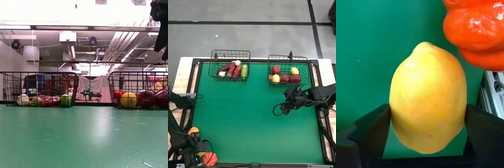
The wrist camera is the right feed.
The true length of the lemon near x=428, y=97, not its pixel size, is 7 centimeters.
The lemon near x=428, y=97 is at a depth of 9 centimeters.
Edge to edge, the lemon near x=428, y=97 spans 5 centimeters.
